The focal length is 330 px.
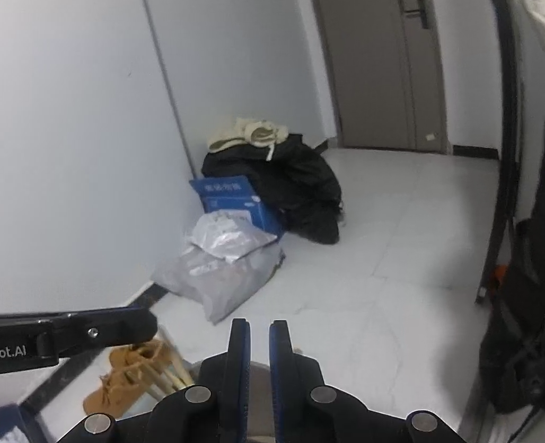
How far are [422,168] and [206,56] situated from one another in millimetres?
1424

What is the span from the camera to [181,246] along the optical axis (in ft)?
4.40

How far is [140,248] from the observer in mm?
1159

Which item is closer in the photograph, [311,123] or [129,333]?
[129,333]

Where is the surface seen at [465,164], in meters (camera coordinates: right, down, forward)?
(1.269, -0.393, 1.864)

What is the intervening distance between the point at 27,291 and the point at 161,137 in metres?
0.75

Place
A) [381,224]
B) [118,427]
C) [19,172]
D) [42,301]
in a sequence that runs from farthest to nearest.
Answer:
[381,224] > [42,301] > [19,172] > [118,427]

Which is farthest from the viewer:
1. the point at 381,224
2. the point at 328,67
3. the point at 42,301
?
the point at 328,67

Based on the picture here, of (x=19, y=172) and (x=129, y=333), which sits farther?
(x=19, y=172)

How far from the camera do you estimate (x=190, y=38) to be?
124.2 centimetres

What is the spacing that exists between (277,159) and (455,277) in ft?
2.62

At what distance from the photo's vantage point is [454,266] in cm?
107.8

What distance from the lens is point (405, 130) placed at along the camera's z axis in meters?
2.19

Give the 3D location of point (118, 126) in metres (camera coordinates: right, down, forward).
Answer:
(-0.534, -0.342, 1.025)

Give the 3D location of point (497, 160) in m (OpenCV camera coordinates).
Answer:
(1.527, -0.442, 1.817)

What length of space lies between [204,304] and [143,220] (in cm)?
40.5

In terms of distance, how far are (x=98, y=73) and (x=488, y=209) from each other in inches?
68.94

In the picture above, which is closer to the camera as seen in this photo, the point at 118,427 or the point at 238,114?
the point at 118,427

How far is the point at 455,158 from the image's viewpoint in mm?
1971

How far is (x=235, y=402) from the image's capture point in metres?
0.07

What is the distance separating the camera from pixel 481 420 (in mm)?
556

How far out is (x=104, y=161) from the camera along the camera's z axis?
996 millimetres

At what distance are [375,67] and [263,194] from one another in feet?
4.90
